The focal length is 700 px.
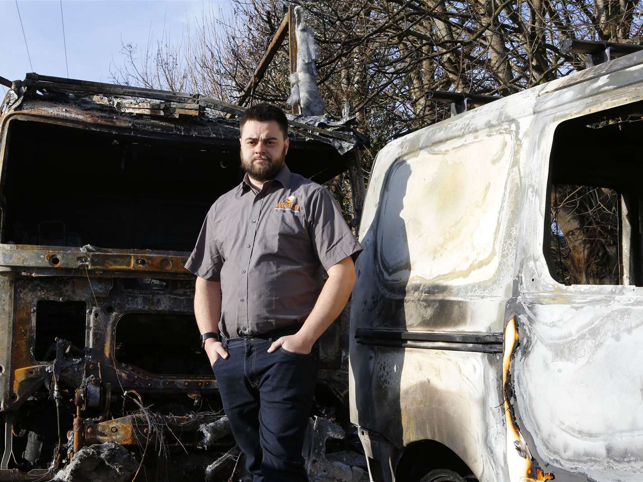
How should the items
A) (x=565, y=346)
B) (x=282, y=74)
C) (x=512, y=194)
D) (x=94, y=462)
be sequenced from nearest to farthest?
(x=565, y=346) < (x=512, y=194) < (x=94, y=462) < (x=282, y=74)

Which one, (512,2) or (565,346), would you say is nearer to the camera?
(565,346)

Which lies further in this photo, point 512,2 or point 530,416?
point 512,2

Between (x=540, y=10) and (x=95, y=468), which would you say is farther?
(x=540, y=10)

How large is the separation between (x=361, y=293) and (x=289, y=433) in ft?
2.57

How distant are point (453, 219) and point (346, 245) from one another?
0.42m

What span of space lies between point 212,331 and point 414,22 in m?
5.72

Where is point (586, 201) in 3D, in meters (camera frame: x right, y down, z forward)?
(2.74, -0.40, 7.25)

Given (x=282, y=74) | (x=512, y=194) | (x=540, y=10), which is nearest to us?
(x=512, y=194)

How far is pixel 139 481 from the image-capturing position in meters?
3.63

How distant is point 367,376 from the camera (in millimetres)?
3031

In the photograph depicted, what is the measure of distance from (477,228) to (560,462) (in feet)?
2.81

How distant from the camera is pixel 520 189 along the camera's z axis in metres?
2.34

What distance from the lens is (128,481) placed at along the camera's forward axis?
3.50 metres

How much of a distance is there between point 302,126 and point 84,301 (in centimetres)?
173

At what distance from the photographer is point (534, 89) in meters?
2.46

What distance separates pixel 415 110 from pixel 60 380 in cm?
629

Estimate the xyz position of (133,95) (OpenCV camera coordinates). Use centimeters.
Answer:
(-121, -94, 445)

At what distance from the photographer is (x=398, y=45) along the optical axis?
27.8 ft

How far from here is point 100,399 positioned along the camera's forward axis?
3.75 m

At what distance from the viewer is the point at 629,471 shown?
1.80m

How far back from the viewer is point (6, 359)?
12.1ft

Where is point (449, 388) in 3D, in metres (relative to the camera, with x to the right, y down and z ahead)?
(0.45, 0.52, 2.46)
